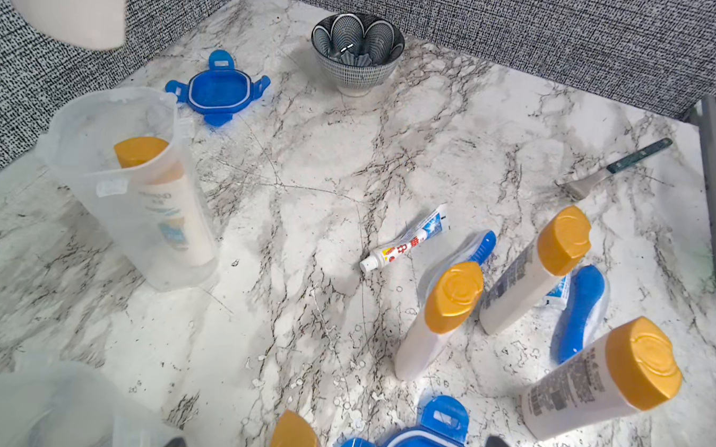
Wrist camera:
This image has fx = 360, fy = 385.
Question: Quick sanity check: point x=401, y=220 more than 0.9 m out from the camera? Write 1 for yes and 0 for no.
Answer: 0

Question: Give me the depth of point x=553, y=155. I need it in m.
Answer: 0.450 m

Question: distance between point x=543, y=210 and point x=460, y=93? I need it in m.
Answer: 0.190 m

